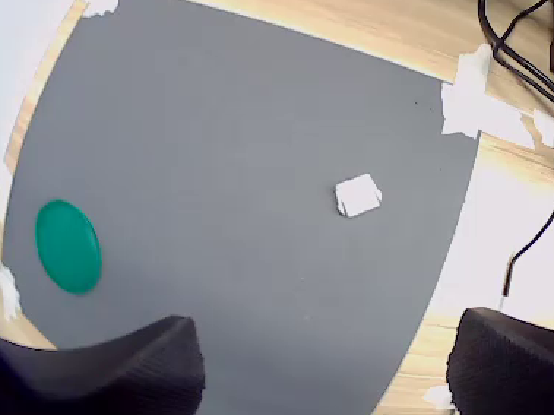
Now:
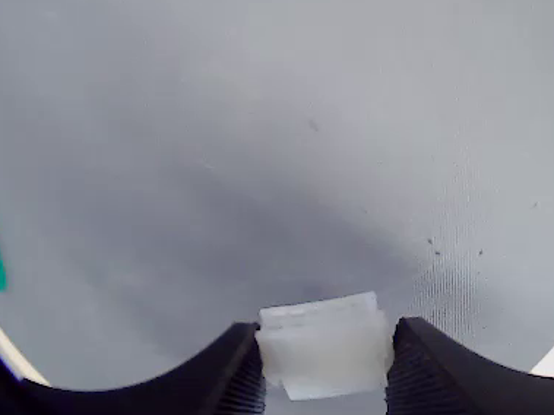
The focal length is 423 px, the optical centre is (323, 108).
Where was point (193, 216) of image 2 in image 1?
[249, 183]
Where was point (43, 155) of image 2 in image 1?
[165, 177]
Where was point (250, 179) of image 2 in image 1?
[271, 163]
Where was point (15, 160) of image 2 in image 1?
[140, 185]
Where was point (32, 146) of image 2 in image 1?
[156, 174]
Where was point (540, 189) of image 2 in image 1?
[390, 148]
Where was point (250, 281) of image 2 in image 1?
[276, 207]
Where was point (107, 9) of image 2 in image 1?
[199, 109]
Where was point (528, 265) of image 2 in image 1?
[399, 183]
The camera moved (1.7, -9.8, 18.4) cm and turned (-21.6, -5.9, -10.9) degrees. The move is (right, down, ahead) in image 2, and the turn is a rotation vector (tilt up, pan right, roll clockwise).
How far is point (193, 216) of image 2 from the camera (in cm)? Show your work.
Same point in image 1: (249, 183)
Lens distortion: too large to triangulate
Depth by eye ≈ 11.3 cm
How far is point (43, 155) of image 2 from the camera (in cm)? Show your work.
Same point in image 1: (165, 177)
Lens distortion: too large to triangulate
Depth by eye ≈ 11.4 cm
